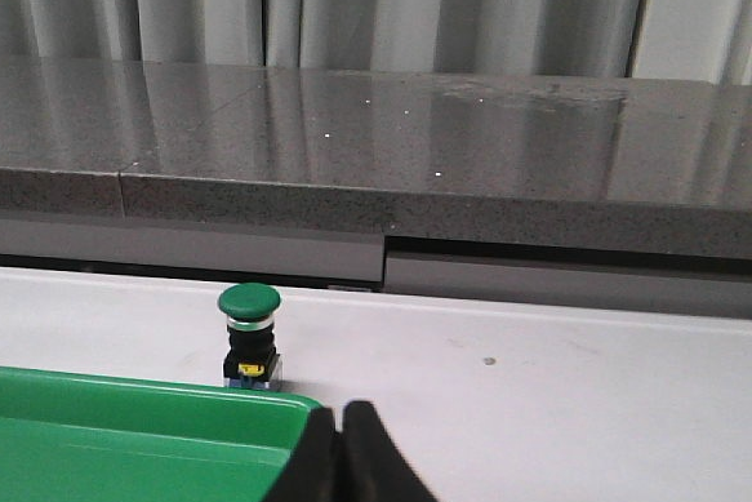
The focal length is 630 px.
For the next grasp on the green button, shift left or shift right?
left
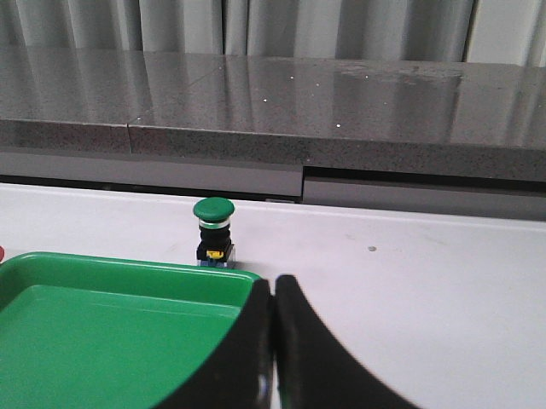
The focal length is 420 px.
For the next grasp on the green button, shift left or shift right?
left
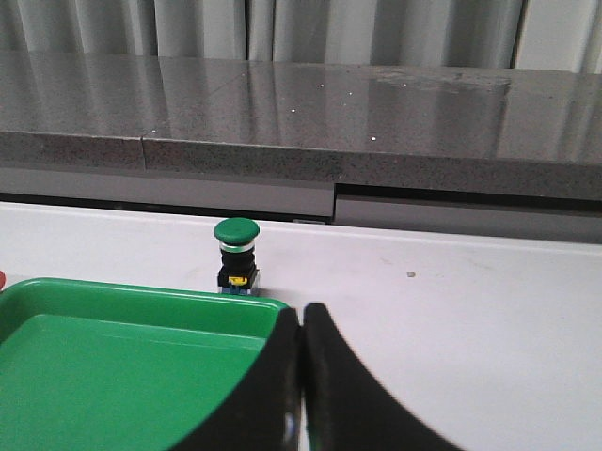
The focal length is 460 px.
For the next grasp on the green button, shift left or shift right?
left
